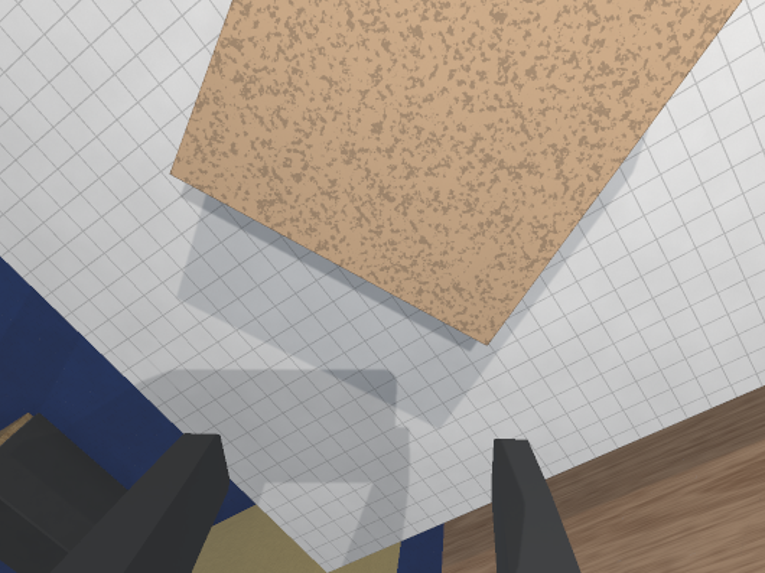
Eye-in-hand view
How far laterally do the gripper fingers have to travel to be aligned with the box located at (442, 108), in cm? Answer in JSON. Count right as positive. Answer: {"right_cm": 1.6}
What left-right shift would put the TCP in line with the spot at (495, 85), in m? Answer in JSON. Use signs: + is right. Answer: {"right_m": 0.042}
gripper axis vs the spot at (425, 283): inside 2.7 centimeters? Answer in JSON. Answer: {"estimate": false}
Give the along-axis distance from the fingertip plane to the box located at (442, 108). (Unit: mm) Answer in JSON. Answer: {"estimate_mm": 186}
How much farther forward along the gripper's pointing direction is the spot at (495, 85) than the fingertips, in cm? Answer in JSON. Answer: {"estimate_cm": 18.5}
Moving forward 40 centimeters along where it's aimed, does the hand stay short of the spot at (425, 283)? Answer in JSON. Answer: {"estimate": false}
